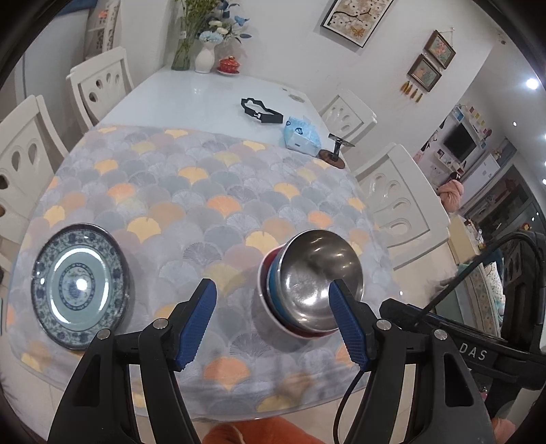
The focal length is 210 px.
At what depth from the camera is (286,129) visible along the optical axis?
593mm

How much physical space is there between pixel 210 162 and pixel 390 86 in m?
1.253

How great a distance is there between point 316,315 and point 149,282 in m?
0.222

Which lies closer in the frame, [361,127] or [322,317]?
[322,317]

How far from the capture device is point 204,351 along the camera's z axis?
222 millimetres

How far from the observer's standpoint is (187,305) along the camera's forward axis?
0.292 feet

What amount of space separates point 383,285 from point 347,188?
27.1 centimetres

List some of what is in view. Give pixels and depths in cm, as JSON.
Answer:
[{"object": "fan-patterned cloth", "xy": [205, 191], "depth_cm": 36.2}]

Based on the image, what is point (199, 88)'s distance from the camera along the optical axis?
639 mm

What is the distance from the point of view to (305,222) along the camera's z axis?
405 millimetres

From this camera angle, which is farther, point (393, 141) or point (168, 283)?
point (393, 141)

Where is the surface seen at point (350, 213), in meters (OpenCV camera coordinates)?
(0.190, -0.034, 0.471)

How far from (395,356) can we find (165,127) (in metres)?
0.557

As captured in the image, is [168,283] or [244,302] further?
[244,302]

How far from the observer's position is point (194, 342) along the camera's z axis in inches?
3.07

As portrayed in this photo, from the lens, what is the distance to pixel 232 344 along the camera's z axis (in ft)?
0.787

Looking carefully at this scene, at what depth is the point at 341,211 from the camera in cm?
46.3

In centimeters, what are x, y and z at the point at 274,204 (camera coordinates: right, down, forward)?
(0.8, -4.5, 40.3)
